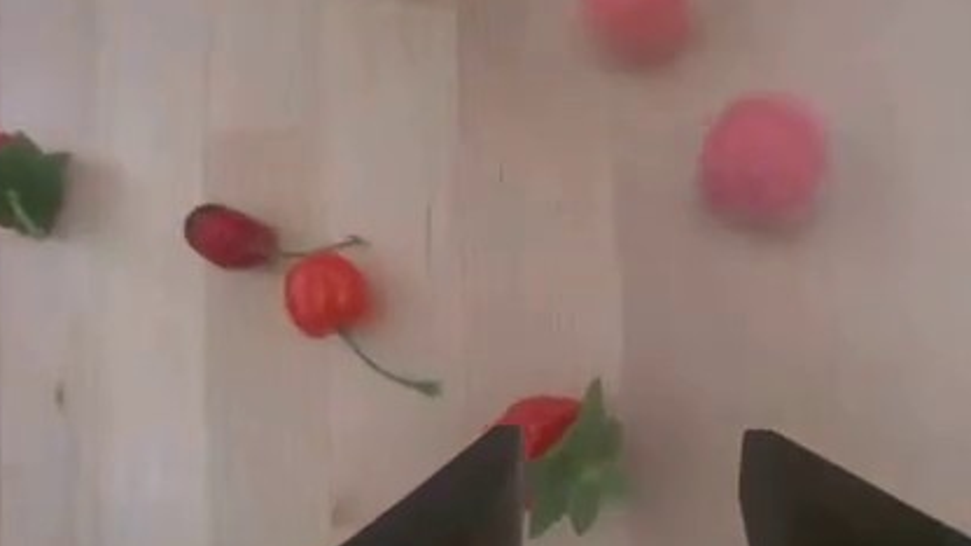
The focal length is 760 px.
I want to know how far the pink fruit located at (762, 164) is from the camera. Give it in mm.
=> 177 millimeters
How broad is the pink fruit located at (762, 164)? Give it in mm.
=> 30 millimeters
